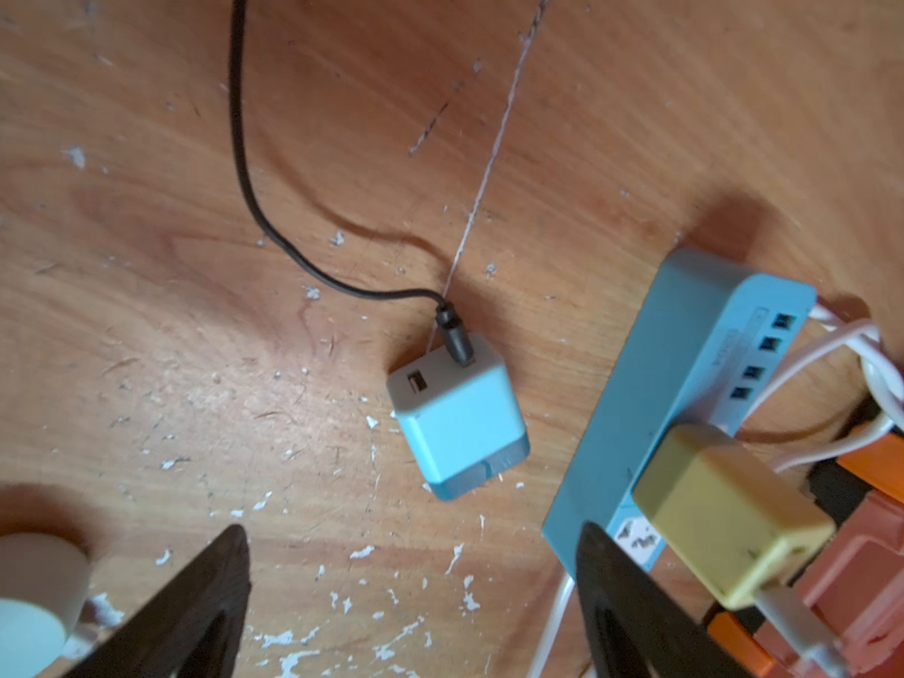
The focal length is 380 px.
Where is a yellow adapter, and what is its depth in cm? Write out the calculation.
Pixel: (740, 526)
Endpoints: (679, 555), (767, 466)
Size in the image = √((767 − 679)² + (555 − 466)²) = 125 px
True size ≈ 4.4 cm
Distance from the camera = focal length × true size / size in the image = 380 × 4.4 / 125 = 13.4 cm
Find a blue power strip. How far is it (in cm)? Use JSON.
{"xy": [721, 316], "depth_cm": 13.9}
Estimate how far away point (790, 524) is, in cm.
11.8
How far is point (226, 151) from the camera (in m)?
0.101
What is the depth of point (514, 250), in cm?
13.8
